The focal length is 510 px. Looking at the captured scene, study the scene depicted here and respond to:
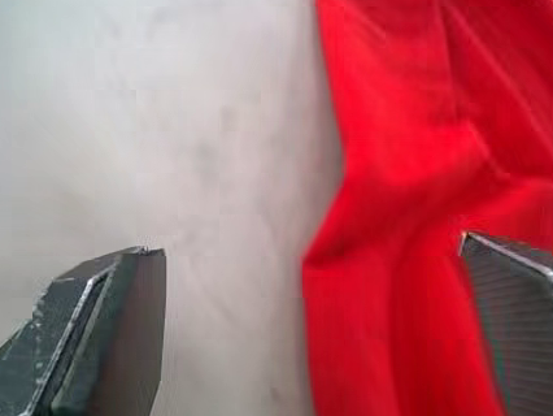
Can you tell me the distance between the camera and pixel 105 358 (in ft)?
0.201

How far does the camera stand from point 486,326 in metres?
0.090

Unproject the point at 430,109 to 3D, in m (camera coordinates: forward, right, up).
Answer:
(0.173, 0.051, 0.032)

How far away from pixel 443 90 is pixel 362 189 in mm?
68

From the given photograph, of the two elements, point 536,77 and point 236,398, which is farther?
point 536,77

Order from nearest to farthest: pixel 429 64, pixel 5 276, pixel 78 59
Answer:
pixel 5 276 → pixel 78 59 → pixel 429 64

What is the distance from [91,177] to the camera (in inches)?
4.90

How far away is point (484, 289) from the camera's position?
0.091 meters

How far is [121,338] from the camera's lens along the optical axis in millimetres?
67

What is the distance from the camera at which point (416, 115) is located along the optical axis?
0.551ft

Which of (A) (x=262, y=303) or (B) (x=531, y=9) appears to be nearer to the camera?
(A) (x=262, y=303)

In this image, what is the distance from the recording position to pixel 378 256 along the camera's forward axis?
136 mm

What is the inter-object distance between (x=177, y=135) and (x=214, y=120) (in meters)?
0.014

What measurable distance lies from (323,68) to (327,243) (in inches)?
3.07

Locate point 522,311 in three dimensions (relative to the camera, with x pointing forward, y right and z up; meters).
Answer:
(0.077, 0.037, -0.016)

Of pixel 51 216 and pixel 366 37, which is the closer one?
pixel 51 216

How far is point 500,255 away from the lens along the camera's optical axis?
0.282 feet

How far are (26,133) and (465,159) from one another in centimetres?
12.5

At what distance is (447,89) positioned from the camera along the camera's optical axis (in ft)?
0.599

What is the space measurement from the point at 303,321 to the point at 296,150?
0.183 ft

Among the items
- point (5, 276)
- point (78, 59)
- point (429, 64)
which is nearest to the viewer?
point (5, 276)

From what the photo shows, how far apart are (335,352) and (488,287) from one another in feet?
0.134

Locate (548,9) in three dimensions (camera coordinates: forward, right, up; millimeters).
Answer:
(216, 112, 81)
